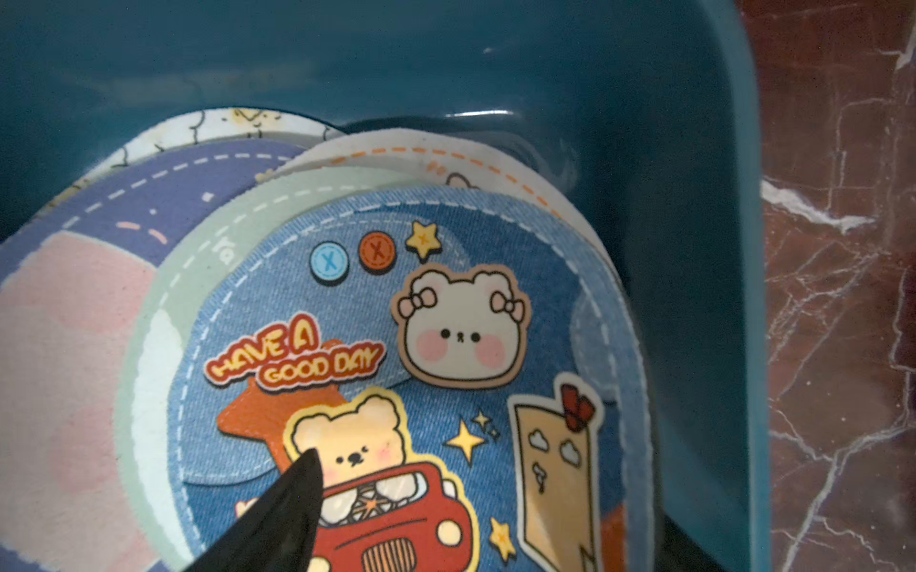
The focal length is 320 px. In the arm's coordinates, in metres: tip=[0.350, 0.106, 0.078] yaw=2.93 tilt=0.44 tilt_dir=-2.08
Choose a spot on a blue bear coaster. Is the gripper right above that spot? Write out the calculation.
Blue bear coaster: pixel (415, 338)
Spot straight below the gripper: (442, 422)
Gap right in the picture ≈ -0.009 m
Gap up in the picture ≈ 0.030 m
Picture right, in the arm's axes = (cos(yaw), sin(yaw)) = (cos(2.93), sin(2.93)) = (-0.978, 0.210)
Picture up, in the arm's axes = (-sin(yaw), cos(yaw)) = (-0.210, -0.978)
Move = gap right * picture right + gap up * picture up = -0.009 * (-0.978, 0.210) + 0.030 * (-0.210, -0.978) = (0.003, -0.031) m
Goal = tip + move = (0.350, 0.106) + (0.003, -0.031) = (0.353, 0.075) m
Length of the move = sqrt(0.003^2 + (-0.031)^2) = 0.031 m
Lined up (within 0.02 m)? 0.031 >= 0.02, so no
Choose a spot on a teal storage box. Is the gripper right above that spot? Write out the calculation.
Teal storage box: pixel (93, 54)
Spot straight below the gripper: (442, 422)
Gap right in the picture ≈ -0.103 m
Gap up in the picture ≈ 0.112 m
Picture right, in the arm's axes = (cos(yaw), sin(yaw)) = (cos(2.93), sin(2.93)) = (-0.978, 0.210)
Picture up, in the arm's axes = (-sin(yaw), cos(yaw)) = (-0.210, -0.978)
Move = gap right * picture right + gap up * picture up = -0.103 * (-0.978, 0.210) + 0.112 * (-0.210, -0.978) = (0.077, -0.131) m
Goal = tip + move = (0.350, 0.106) + (0.077, -0.131) = (0.427, -0.025) m
Length of the move = sqrt(0.077^2 + (-0.131)^2) = 0.152 m
Lined up (within 0.02 m)? 0.152 >= 0.02, so no
